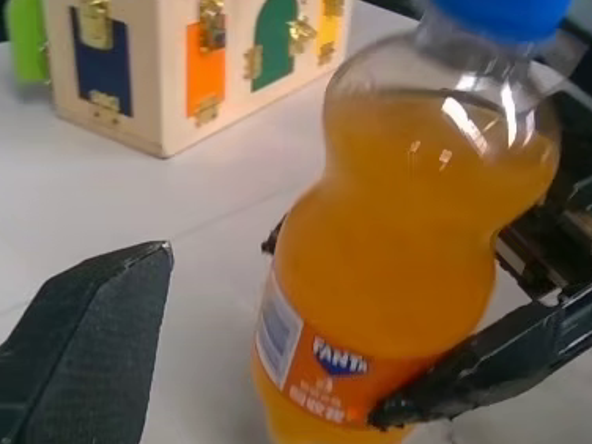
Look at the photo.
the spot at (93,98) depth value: 44 centimeters.
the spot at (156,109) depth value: 41 centimeters.
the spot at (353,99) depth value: 14 centimeters.
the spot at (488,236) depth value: 14 centimeters.
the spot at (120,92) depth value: 42 centimeters.
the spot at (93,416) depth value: 7 centimeters.
